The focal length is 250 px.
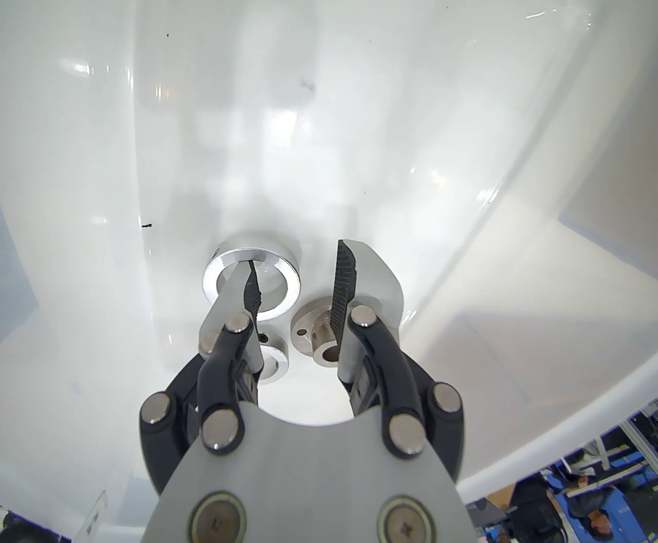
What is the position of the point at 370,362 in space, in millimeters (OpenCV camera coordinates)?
(17, 30, 73)

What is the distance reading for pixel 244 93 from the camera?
9.4 centimetres

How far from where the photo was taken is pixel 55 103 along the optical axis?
0.09 metres

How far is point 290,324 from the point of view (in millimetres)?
167

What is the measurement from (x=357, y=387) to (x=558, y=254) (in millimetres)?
184

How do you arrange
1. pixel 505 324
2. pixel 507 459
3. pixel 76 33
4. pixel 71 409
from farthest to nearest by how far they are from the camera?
pixel 71 409 > pixel 505 324 > pixel 507 459 > pixel 76 33

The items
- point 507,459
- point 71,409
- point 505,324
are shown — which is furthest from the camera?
point 71,409

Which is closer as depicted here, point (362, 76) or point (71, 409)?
point (362, 76)

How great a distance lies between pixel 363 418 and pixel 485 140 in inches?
5.14

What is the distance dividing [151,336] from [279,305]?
9.2cm

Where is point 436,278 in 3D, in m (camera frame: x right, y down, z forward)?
(0.081, 0.010, 0.159)

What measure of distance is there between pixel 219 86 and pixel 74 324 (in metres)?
0.17

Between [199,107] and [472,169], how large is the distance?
0.13m

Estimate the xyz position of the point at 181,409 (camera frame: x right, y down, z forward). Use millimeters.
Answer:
(-36, 40, 67)

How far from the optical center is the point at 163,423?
62mm

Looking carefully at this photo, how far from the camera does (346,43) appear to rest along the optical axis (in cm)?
8.7

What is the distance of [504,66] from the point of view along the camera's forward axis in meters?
0.09

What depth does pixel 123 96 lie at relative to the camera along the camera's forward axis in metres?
0.09

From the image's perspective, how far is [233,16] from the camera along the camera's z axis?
0.08 m

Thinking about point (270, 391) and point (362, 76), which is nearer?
point (362, 76)

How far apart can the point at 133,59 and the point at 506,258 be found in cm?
21.7

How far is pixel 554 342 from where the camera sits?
0.17 metres

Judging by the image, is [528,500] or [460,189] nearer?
[460,189]
